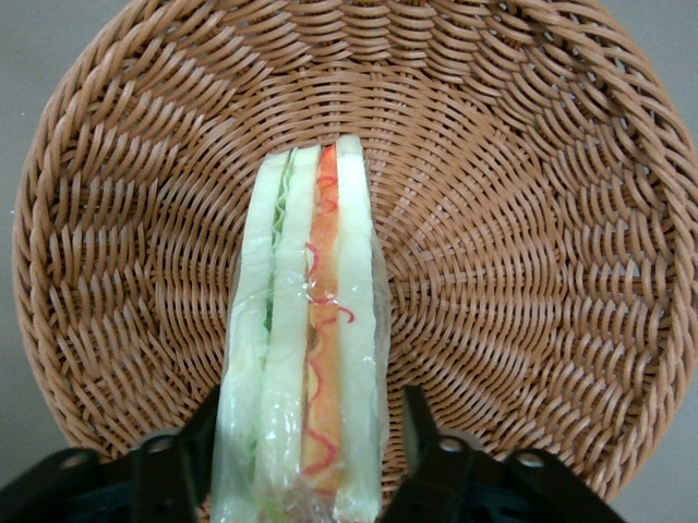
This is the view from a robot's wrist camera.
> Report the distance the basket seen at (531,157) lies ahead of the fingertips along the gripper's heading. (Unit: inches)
Something like 2.2 in.
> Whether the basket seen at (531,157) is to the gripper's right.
Yep.
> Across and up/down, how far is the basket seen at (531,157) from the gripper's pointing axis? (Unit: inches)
Shift 3.9 in to the right and 3.8 in up.
